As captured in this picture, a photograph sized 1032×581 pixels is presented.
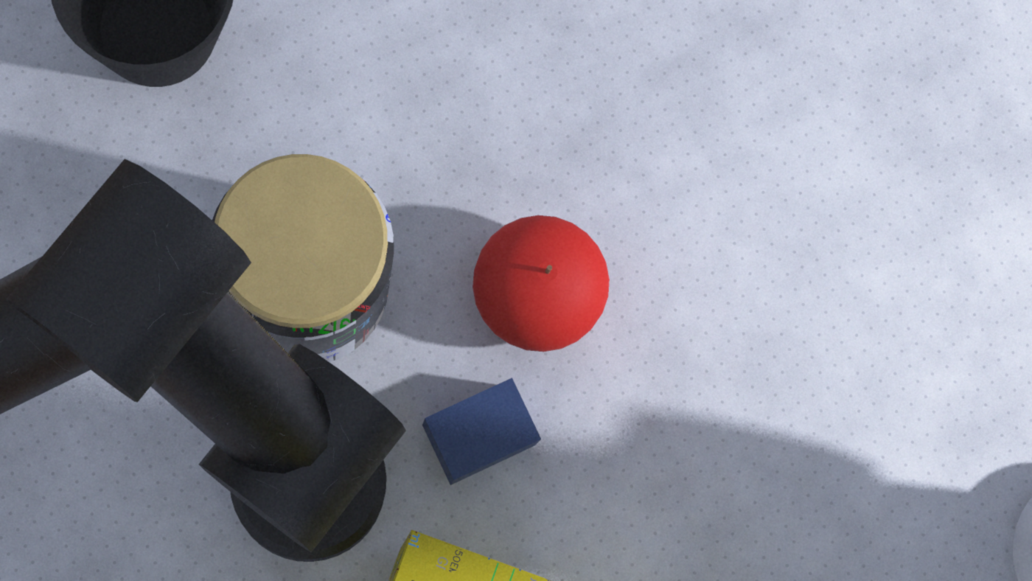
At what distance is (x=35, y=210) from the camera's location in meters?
1.029

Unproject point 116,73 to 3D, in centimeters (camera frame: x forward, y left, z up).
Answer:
(102.5, 20.5, 11.2)

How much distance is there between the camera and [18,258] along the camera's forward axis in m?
1.024

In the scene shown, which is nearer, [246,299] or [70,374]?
[70,374]

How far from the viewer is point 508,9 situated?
1.071m

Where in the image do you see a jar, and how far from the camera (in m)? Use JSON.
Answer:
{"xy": [310, 252], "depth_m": 0.917}

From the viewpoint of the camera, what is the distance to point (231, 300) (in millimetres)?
736

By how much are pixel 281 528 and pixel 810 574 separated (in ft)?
1.101

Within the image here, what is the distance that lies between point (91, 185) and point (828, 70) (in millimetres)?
398

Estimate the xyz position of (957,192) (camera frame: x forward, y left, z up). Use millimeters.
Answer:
(1075, -238, 53)

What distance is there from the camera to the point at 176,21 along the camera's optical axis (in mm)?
1050

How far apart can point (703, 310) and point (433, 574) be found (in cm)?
26.5

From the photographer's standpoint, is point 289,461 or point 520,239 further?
point 520,239

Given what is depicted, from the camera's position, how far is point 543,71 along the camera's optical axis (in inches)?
41.99

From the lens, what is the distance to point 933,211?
1072 millimetres

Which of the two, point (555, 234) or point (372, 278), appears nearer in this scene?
point (372, 278)

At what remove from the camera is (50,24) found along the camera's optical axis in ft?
3.436

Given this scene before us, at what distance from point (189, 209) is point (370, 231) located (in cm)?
24.0
